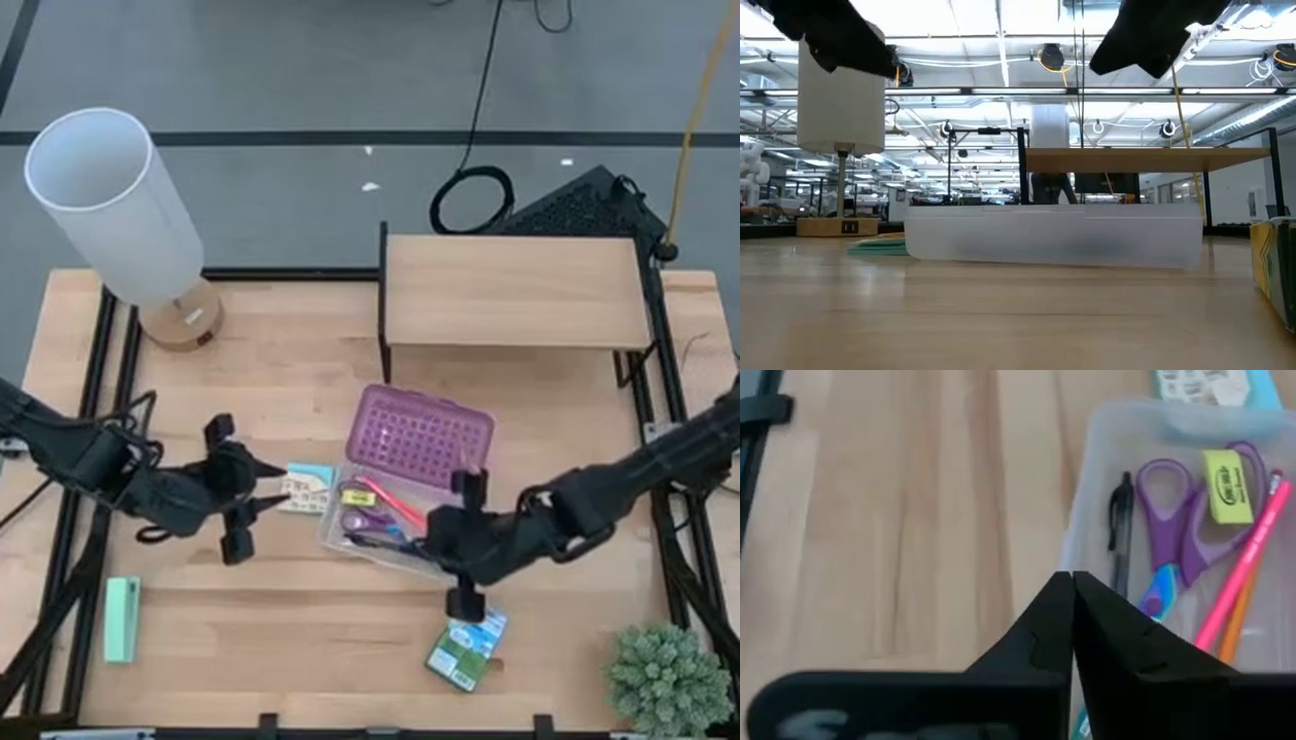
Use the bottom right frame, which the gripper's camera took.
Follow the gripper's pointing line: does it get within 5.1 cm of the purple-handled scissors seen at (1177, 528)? No.
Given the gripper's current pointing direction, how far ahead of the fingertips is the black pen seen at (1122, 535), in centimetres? 13.0 cm.
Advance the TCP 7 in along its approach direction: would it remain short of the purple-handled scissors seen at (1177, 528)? No.
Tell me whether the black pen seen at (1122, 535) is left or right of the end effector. Right.
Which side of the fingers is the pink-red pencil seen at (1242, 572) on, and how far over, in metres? Right 0.105 m.
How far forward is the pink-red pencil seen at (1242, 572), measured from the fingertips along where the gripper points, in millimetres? 102 mm.
